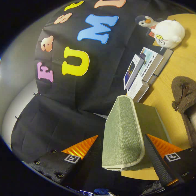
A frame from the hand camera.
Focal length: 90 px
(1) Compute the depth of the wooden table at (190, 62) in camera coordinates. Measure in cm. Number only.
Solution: 14.9
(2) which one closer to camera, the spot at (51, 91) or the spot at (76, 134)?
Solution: spot at (76, 134)
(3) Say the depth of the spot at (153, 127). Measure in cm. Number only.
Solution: 22.0
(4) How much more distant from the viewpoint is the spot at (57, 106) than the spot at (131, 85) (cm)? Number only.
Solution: 59.9
